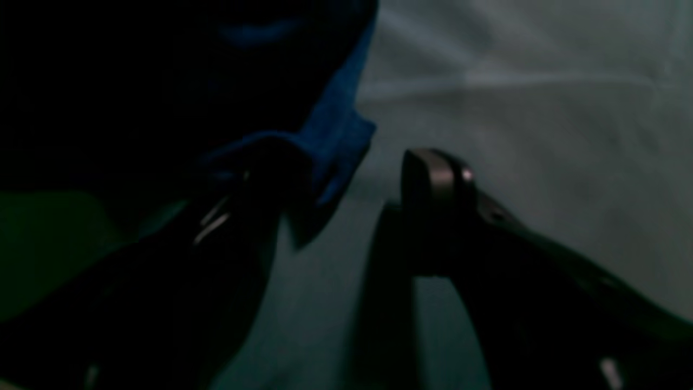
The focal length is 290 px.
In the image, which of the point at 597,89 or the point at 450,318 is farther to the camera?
the point at 597,89

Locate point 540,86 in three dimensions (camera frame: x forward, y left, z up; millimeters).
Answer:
(135, -87, 52)

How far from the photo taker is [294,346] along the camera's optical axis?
100 mm

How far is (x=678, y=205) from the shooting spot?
133 mm

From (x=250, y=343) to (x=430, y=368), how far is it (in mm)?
63

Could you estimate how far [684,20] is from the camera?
0.16 m

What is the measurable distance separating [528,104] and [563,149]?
0.03 metres

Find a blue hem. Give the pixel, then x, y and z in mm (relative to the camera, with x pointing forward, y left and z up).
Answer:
(335, 140), at (111, 6, 22)

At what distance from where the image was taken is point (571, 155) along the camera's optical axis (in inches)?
5.09

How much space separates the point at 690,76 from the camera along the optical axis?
151 mm

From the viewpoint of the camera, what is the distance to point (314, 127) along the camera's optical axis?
11.3 centimetres

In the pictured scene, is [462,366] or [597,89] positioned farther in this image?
[597,89]

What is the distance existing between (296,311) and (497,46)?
144 millimetres

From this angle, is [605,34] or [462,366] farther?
[605,34]

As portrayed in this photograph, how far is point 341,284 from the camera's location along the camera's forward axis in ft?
0.35

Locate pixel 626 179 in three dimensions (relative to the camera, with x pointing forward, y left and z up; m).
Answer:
(0.131, -0.124, 0.008)

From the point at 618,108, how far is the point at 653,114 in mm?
20

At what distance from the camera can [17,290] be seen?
0.09 m
